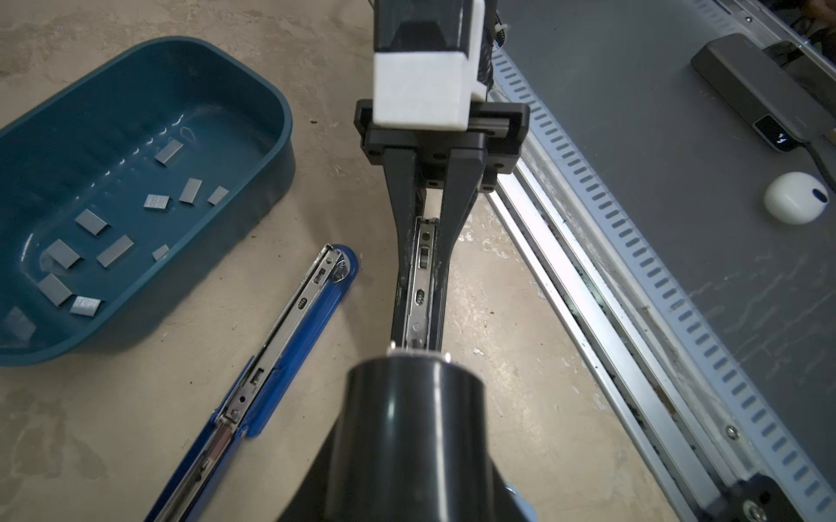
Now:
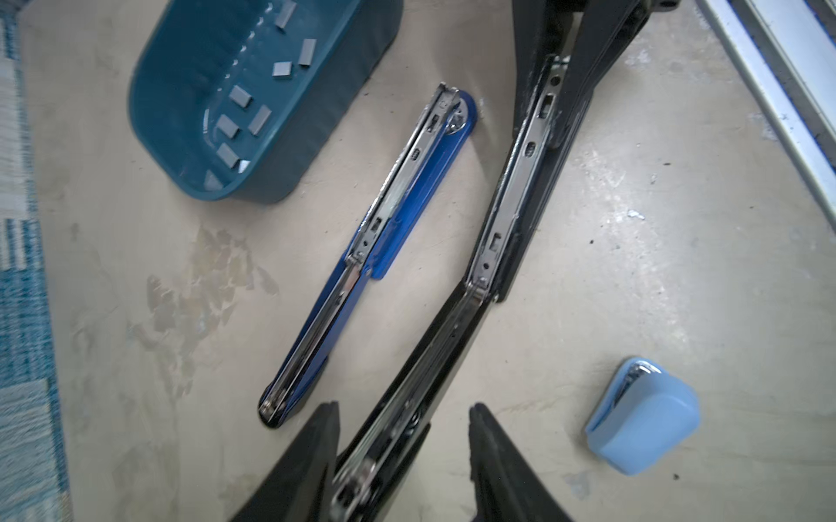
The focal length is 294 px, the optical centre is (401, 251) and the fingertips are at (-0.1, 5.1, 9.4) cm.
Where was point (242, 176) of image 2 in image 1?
[87, 330]
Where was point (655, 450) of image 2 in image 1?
out of view
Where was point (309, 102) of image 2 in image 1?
[194, 246]
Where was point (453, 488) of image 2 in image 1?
out of view
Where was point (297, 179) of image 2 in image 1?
[159, 320]
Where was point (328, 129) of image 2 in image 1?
[206, 268]
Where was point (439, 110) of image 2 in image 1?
[326, 265]
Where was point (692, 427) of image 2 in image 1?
out of view
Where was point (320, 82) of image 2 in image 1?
[209, 230]
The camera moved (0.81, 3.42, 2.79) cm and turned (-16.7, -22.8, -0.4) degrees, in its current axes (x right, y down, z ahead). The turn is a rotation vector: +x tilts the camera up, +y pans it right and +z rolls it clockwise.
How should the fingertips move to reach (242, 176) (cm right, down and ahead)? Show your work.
In image 1: (87, 330)
Lens distortion: small, but non-square pixels can throw off triangulation
Depth ≈ 20.6 cm
Right of the camera ≈ -11.1 cm
Down from the camera ≈ -4.9 cm
Offset = (right, down, depth) - fingertips = (-11.1, -4.9, 20.6) - (-0.1, 5.1, 9.4) = (-11.0, -10.0, 11.2) cm
Between the fingers? no
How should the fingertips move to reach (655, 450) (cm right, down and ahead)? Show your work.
In image 1: out of view, so can't triangulate
Depth ≈ 15.3 cm
Right of the camera ≈ 13.3 cm
Down from the camera ≈ 9.7 cm
Offset = (right, down, depth) - fingertips = (13.3, 9.7, 15.3) - (-0.1, 5.1, 9.4) = (13.4, 4.6, 5.9) cm
Between the fingers? no
